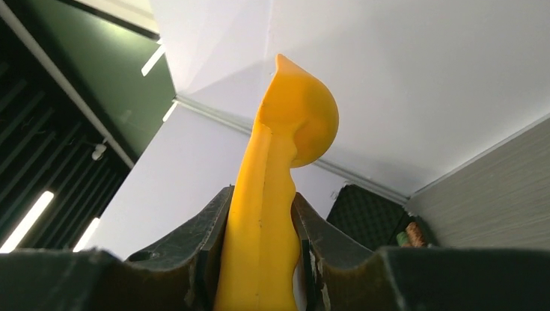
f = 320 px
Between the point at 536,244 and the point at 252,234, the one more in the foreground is the point at 252,234.
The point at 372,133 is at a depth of 937 millimeters.
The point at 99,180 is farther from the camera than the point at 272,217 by 2577 millimeters.
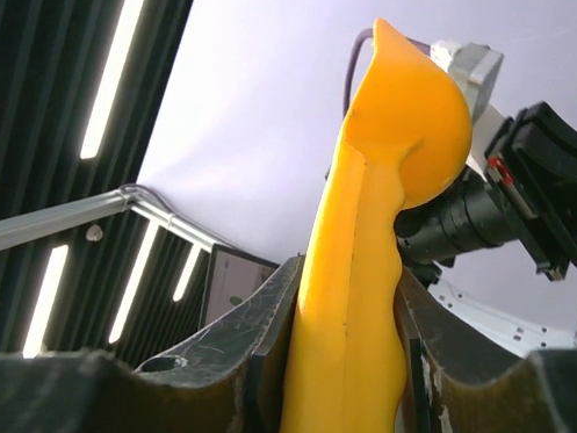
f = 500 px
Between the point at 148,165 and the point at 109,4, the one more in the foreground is the point at 148,165.
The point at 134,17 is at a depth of 2245 millimeters.
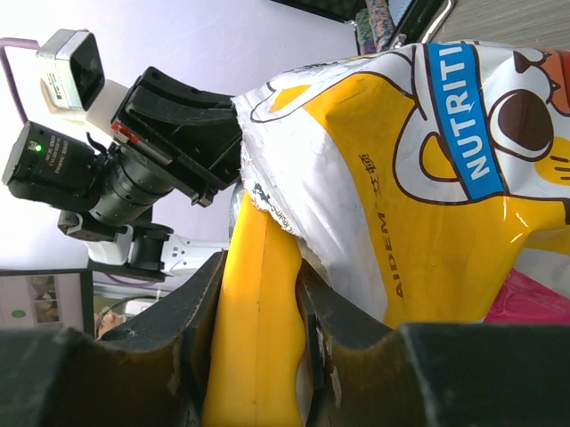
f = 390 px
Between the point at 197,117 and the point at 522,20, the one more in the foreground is the point at 197,117.
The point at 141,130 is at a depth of 273 millimeters.
